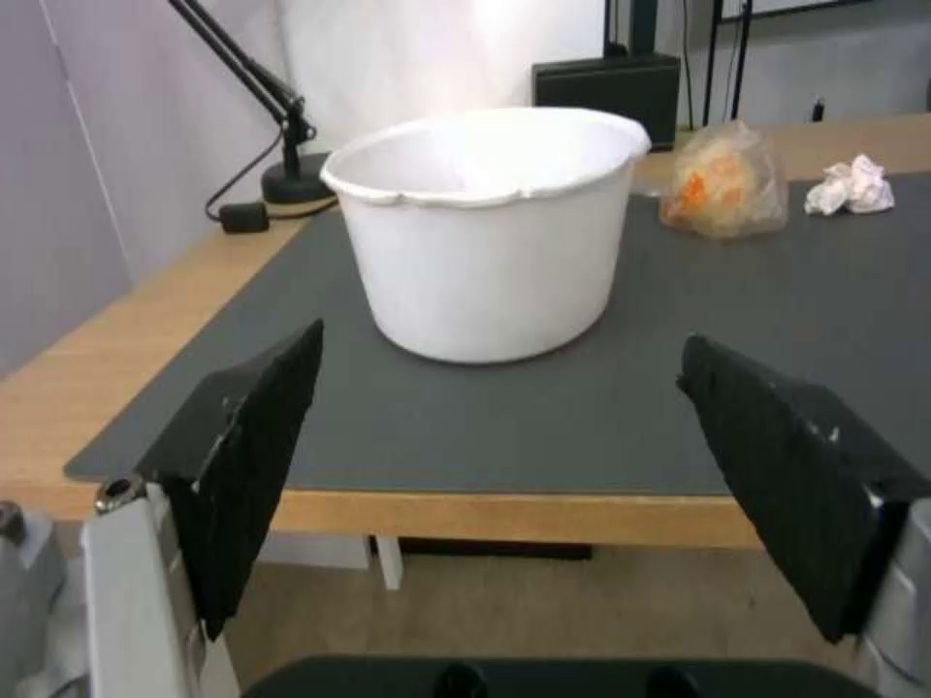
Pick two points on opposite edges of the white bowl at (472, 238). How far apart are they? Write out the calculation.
Actual size ≈ 17.3 cm
Edges: (356, 259), (625, 211)
Size in pixels = sqrt((625 - 356)^2 + (259 - 211)^2) = 273 px
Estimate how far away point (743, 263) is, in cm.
37.5
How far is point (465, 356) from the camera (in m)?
0.298
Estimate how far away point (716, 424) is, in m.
0.109
